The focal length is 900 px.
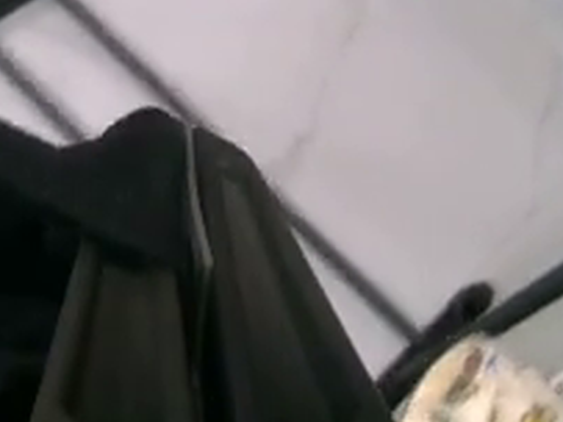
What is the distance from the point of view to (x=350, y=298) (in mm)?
1179

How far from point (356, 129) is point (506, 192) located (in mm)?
230

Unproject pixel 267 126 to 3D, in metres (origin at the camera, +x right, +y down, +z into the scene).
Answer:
(-0.023, -0.117, 1.262)

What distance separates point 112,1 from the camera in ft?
4.156

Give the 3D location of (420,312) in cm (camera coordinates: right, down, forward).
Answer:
(16.9, 12.8, 121.1)

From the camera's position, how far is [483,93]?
1.430 meters

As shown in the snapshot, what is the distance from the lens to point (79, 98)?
1170 millimetres

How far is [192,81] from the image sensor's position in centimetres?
125.2

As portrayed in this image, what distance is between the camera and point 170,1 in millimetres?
1304

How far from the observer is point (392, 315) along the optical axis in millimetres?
1185

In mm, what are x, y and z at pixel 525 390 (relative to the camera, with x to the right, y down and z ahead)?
(150, 113, 615)

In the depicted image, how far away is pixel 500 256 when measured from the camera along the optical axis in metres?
1.299

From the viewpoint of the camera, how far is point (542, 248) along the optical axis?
1.332 m
